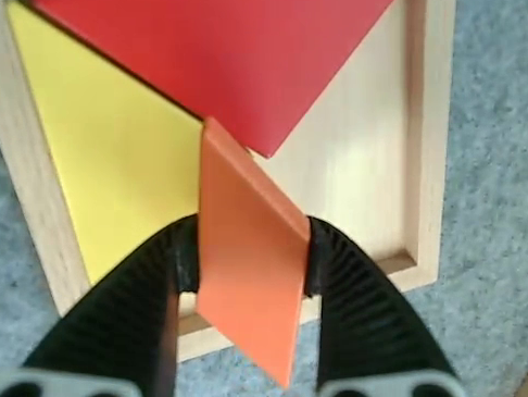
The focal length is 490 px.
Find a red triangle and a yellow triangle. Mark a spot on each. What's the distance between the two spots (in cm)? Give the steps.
Red triangle: at (244, 47), depth ≈ 12.3 cm
Yellow triangle: at (124, 145), depth ≈ 12.3 cm
Offset in the image plane ≈ 3.9 cm
Depth offset = 12.3 − 12.3 = 0.0 cm
Total distance = √(offset in the image plane² + depth offset²) = √(3.9² + 0.0²) = 3.9 cm
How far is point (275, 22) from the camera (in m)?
0.123
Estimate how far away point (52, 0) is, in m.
0.106
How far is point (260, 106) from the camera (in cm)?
12.9
